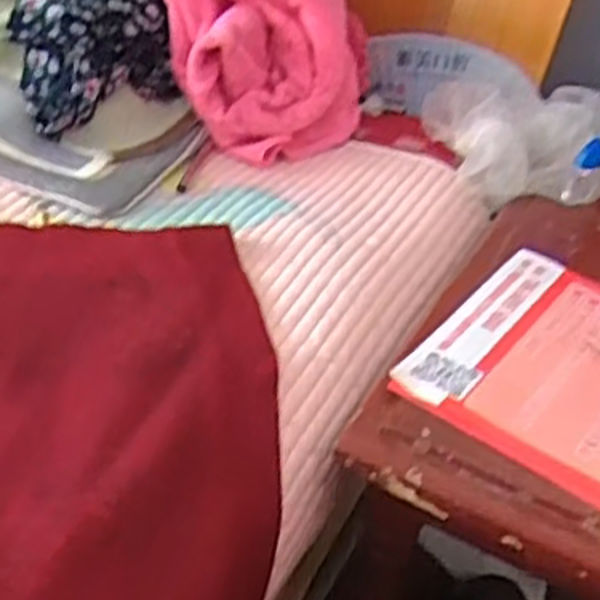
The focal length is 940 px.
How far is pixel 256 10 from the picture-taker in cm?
76.9

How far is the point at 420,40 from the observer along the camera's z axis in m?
0.876

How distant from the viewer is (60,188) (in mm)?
656

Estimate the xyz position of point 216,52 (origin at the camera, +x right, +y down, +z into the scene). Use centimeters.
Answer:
(-6.3, -18.8, 71.4)

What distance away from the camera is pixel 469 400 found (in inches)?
20.90

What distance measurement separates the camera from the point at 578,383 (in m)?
0.574

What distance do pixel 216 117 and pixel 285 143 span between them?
6.2 cm

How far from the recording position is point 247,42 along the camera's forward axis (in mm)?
746

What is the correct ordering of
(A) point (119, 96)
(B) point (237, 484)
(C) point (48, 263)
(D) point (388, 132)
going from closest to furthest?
(B) point (237, 484)
(C) point (48, 263)
(A) point (119, 96)
(D) point (388, 132)

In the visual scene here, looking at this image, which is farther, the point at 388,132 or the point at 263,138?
the point at 388,132

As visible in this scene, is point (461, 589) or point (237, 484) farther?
point (461, 589)

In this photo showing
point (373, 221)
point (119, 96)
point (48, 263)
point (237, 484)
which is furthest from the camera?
point (119, 96)

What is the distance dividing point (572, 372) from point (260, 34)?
377 millimetres

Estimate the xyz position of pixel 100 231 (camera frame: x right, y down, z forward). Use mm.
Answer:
(-136, -47, 634)

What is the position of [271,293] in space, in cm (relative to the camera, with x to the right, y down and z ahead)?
(-1.9, -0.4, 59.6)

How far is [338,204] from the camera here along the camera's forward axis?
0.711 meters

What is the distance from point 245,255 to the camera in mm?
626

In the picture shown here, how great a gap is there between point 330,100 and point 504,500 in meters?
0.409

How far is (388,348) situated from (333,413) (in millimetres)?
79

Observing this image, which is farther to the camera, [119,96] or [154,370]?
[119,96]

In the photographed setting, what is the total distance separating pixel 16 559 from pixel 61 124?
0.387 meters

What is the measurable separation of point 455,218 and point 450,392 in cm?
23.4

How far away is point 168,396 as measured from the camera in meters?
0.498
